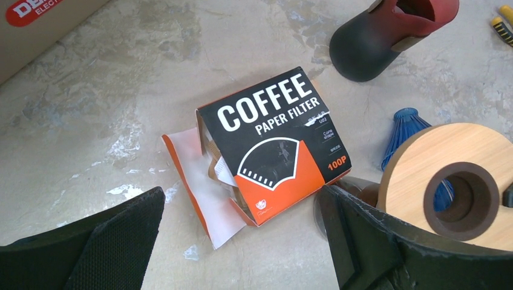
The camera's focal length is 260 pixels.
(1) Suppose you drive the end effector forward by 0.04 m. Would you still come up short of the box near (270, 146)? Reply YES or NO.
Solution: YES
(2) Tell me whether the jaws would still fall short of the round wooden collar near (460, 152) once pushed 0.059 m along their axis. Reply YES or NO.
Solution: NO
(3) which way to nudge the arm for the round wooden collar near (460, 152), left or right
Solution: Right
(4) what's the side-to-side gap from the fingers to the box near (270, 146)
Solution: 0.018 m right
